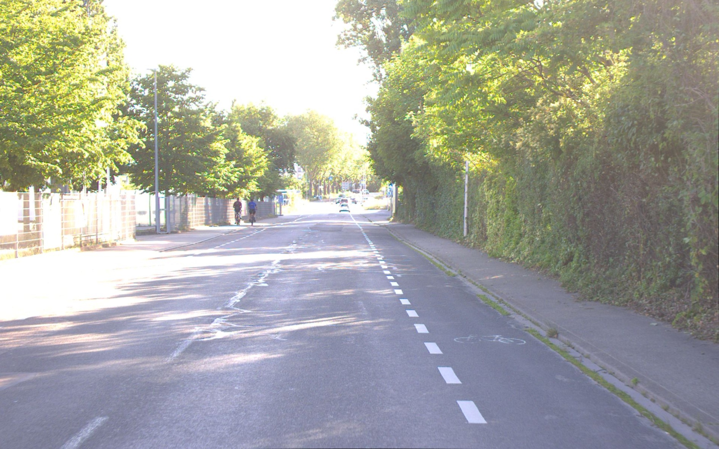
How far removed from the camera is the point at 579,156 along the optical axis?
2268cm

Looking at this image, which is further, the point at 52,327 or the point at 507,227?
the point at 507,227

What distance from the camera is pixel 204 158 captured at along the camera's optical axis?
211ft

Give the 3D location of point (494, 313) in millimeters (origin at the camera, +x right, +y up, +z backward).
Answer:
(1773, -1192, -16500)

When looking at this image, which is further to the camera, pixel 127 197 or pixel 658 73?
pixel 127 197

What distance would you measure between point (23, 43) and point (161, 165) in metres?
33.5

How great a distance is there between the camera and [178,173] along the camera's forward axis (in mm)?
62517

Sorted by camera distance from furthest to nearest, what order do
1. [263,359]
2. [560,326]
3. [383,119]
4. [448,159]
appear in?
1. [383,119]
2. [448,159]
3. [560,326]
4. [263,359]

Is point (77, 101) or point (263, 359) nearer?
point (263, 359)

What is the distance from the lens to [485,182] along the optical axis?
135 ft

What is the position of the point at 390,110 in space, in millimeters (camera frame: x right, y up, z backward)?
(1414, 4688, -55271)

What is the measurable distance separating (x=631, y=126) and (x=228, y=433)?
36.7ft

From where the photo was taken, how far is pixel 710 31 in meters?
15.2

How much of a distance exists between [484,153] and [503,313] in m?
24.0

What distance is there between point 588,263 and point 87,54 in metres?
14.2

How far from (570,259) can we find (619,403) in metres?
14.3

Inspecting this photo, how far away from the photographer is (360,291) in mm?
19521

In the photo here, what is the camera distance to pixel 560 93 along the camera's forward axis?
79.9 ft

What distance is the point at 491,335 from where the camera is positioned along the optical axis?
45.4 feet

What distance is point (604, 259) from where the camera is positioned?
2098 cm

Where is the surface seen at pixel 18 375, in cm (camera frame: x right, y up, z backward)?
(-285, -130, -1079)

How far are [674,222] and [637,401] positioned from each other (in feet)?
24.7

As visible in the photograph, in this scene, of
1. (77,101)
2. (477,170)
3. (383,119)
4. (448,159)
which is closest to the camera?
(77,101)
